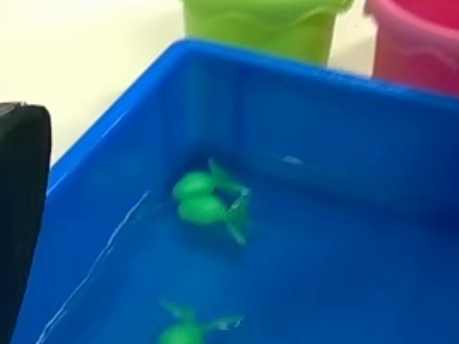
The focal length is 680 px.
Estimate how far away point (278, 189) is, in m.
0.36
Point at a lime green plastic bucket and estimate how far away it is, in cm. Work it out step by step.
Location: (286, 19)
Endpoints: (183, 3), (339, 13)
Size in the image = √((339 - 183)² + (13 - 3)²) = 156 px
Actual size ≈ 8.8 cm
Depth = focal length · actual size / size in the image = 680 · 8.8 / 156 = 38.4 cm
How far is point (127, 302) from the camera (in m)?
0.29
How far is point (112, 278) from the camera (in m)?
0.30
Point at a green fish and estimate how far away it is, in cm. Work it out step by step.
Location: (206, 207)
Endpoints: (182, 219), (245, 219)
Size in the image = 245 - 182 = 63 px
Actual size ≈ 3.2 cm
Depth = focal length · actual size / size in the image = 680 · 3.2 / 63 = 34.5 cm
